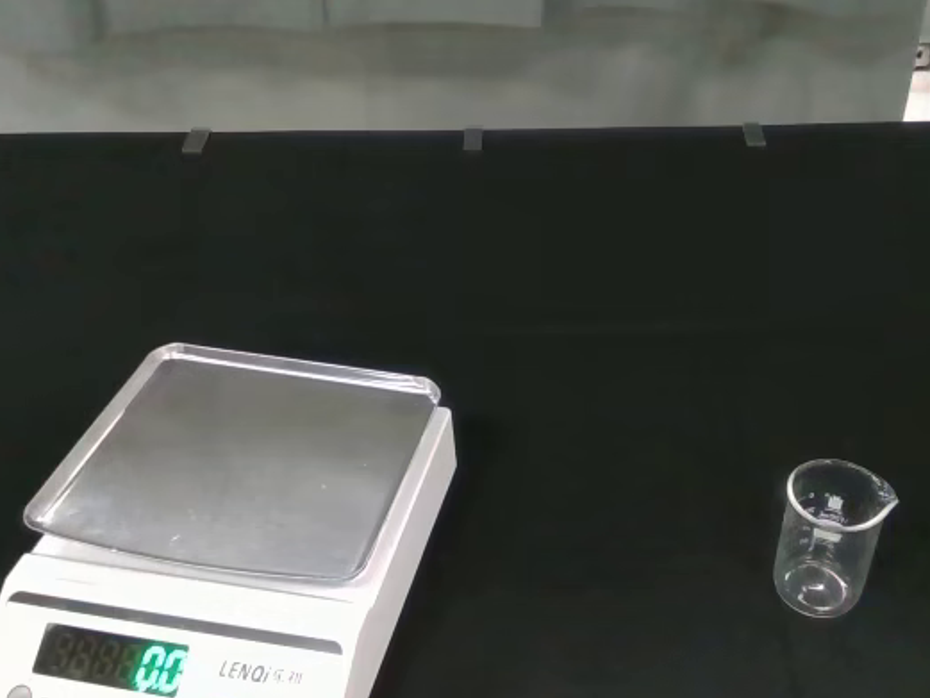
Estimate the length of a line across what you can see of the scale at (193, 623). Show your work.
True span ≈ 19.7 cm
Opposite edges: (31, 504), (394, 623)
Span in the image = sqrt((394 - 31)^2 + (623 - 504)^2) = 382 px
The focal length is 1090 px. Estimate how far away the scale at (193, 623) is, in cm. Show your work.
Distance from the camera = focal length * true span / span in the image = 1090 * 19.7 / 382 = 56.2 cm
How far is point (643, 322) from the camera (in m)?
0.828
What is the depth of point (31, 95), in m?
1.093
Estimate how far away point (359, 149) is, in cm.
103.1
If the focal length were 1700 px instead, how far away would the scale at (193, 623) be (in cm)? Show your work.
Distance from the camera = focal length * true span / span in the image = 1700 * 19.7 / 382 = 87.7 cm
